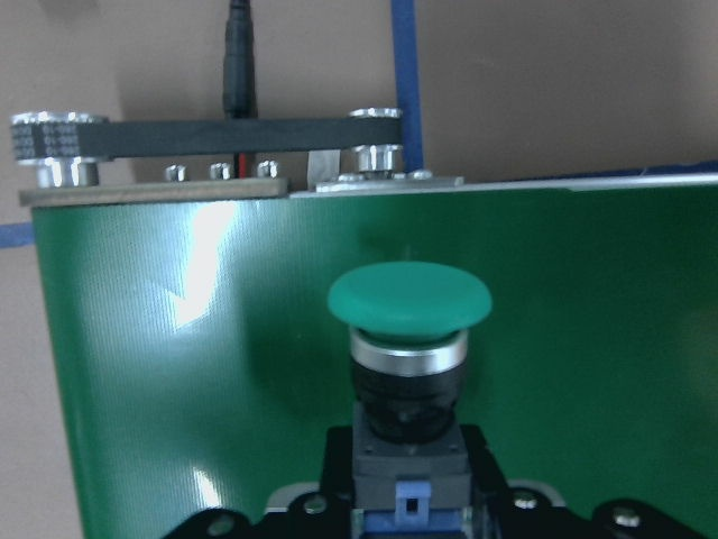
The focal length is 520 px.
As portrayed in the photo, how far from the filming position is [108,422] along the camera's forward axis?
0.17 meters

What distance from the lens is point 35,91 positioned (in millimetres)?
215

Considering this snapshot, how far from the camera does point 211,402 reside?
169mm

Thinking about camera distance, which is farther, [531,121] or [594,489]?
[531,121]

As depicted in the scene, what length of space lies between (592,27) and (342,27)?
0.361ft

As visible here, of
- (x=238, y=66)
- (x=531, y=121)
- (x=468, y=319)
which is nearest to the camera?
(x=468, y=319)

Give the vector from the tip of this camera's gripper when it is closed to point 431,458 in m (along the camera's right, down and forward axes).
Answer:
(0.005, -0.011, -0.030)

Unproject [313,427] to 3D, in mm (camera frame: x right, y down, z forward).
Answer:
(-16, 52, 173)

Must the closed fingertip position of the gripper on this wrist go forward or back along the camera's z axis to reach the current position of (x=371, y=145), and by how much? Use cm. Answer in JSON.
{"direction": "forward", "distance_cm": 2.8}

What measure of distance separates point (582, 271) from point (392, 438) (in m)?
0.09

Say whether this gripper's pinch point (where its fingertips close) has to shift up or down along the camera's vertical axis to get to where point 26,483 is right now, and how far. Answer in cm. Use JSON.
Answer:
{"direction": "down", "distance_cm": 4.4}

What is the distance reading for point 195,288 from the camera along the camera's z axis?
0.16 m

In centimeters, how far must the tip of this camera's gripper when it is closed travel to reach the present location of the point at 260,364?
5.3

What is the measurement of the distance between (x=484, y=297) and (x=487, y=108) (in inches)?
5.06

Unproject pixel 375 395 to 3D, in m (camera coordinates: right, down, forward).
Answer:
(0.003, 0.031, 0.131)

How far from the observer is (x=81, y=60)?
0.21m

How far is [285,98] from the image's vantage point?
0.733ft

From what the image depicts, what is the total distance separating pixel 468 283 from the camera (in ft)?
0.45

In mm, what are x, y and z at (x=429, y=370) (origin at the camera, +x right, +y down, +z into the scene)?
(16, 24, 125)

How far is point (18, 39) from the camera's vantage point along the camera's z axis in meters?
0.21

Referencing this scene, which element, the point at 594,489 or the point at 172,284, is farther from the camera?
the point at 594,489

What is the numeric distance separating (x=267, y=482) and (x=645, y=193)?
15.7 centimetres

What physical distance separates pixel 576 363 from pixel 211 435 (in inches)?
4.88

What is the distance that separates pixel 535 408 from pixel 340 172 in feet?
0.35

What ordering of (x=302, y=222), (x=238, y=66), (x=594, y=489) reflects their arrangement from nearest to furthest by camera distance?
(x=302, y=222) → (x=594, y=489) → (x=238, y=66)

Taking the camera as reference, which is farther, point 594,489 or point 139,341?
point 594,489

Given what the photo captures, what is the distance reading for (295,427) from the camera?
0.567ft
